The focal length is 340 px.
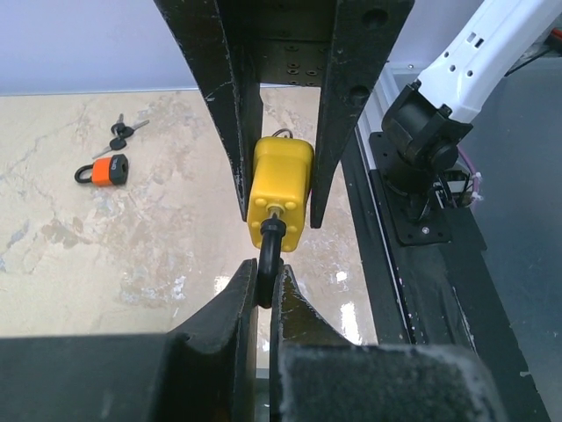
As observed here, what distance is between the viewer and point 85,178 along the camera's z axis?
0.49 meters

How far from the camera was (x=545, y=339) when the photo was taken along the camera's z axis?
0.37 meters

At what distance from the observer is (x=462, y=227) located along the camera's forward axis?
453 millimetres

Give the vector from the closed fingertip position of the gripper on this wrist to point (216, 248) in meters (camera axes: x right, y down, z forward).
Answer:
(-0.081, 0.020, 0.290)

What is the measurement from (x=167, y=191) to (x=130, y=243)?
9.0cm

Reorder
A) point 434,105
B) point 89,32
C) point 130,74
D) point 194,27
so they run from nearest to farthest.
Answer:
1. point 194,27
2. point 434,105
3. point 89,32
4. point 130,74

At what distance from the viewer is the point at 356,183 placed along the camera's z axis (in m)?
0.50

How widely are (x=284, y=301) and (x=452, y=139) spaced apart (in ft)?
1.14

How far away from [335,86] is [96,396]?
0.405 ft

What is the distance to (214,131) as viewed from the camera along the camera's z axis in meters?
0.55

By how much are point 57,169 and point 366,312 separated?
48.2 centimetres

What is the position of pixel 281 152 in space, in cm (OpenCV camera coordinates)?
(-0.2, -2.7, 15.4)

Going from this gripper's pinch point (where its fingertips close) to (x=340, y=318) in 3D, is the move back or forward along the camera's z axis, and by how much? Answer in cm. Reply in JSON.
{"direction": "forward", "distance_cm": 24.4}

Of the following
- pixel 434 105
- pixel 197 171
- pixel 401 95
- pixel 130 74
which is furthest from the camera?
pixel 130 74

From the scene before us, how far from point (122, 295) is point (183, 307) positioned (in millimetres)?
75

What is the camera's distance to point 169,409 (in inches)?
1.32

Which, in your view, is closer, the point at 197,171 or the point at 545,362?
the point at 545,362

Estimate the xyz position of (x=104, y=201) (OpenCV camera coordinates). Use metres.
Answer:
(-0.253, -0.017, 0.474)

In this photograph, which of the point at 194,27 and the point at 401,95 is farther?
the point at 401,95

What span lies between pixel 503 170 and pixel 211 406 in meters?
0.58

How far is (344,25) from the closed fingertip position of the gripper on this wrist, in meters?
0.10

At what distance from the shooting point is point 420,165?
40.7cm

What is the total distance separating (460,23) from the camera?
602mm

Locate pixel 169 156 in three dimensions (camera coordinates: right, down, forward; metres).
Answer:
(-0.179, -0.087, 0.521)

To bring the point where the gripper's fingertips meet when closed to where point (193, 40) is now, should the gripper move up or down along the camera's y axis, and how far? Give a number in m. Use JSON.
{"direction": "up", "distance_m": 0.084}

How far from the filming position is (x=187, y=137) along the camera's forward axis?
1.788 ft
